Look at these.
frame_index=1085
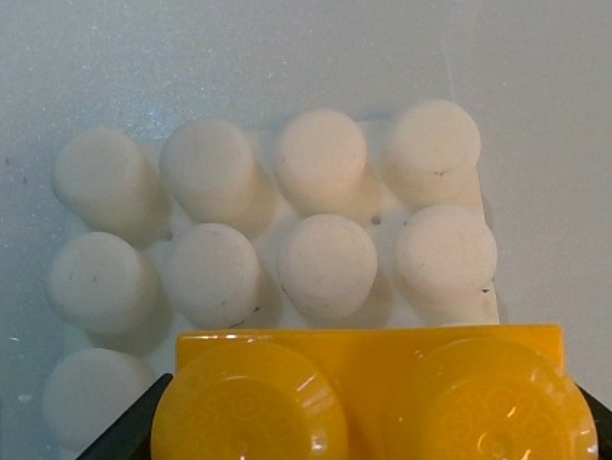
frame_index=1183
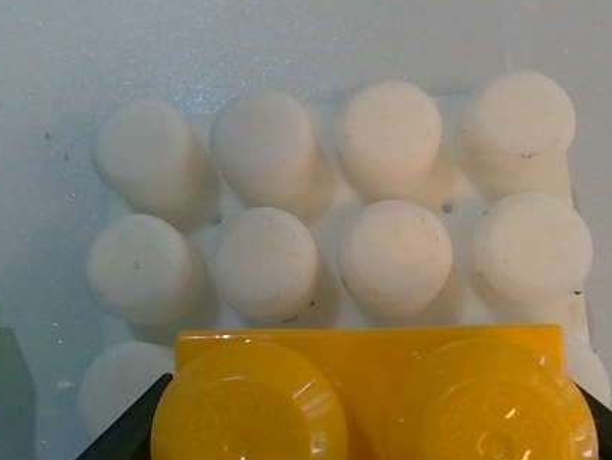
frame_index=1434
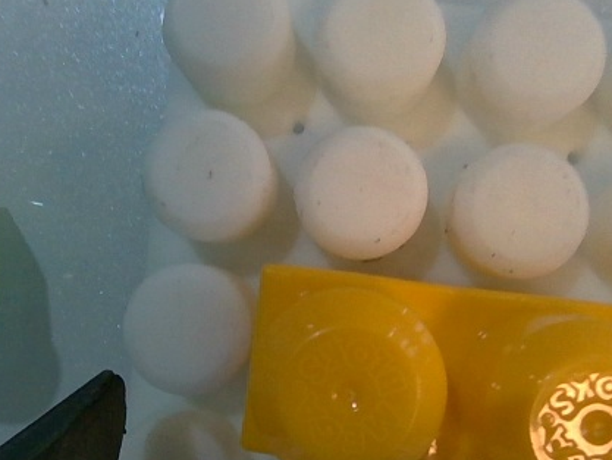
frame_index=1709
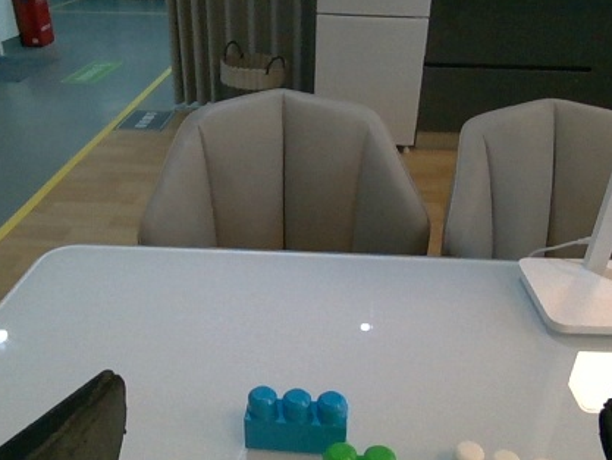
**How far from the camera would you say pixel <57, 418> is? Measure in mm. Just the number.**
82

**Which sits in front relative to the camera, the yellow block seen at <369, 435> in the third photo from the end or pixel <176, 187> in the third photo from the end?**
yellow block seen at <369, 435> in the third photo from the end

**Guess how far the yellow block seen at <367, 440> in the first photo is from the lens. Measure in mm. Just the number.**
83

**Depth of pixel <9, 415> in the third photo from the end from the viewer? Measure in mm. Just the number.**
161

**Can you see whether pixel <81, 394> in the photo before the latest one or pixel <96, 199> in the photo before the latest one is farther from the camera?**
pixel <96, 199> in the photo before the latest one

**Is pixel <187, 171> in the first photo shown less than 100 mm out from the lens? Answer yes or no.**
No

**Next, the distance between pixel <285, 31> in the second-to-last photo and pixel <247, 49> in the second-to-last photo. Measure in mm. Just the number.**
8

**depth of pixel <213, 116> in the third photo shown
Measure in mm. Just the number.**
105

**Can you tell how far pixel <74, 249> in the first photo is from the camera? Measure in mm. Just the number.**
156

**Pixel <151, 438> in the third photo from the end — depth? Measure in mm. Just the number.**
76

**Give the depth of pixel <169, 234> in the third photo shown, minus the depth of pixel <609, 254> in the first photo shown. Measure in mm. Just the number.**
-62

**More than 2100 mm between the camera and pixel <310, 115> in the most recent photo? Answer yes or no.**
No

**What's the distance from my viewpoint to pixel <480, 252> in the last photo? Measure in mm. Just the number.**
948

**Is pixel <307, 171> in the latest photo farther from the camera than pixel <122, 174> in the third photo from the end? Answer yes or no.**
Yes

